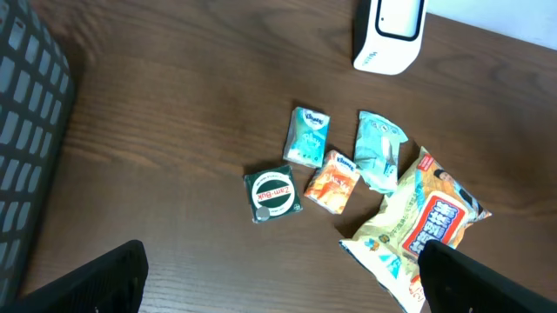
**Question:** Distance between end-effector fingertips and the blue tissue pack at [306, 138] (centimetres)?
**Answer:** 28.9 centimetres

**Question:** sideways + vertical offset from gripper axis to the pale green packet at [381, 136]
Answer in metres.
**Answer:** 0.144 metres to the right / 0.079 metres down

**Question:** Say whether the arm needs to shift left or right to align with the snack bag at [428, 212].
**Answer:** right

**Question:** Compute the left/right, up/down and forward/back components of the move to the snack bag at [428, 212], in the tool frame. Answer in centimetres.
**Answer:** 19.2 centimetres to the right / 15.4 centimetres down / 22.7 centimetres forward

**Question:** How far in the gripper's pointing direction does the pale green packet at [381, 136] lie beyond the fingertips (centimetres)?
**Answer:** 30.8 centimetres

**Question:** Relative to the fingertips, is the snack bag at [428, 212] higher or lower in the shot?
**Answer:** higher

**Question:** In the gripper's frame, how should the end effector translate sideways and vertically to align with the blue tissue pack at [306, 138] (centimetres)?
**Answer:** 3.4 centimetres to the right / 7.2 centimetres down

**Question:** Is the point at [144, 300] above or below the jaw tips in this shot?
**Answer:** below

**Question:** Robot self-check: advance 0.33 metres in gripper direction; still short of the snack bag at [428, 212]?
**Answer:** no

